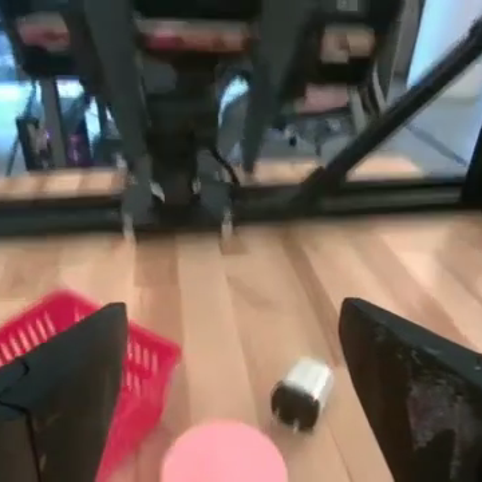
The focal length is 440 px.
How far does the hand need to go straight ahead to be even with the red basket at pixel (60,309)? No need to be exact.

approx. 17 centimetres

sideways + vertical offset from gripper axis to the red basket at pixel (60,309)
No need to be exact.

11 centimetres left / 9 centimetres down

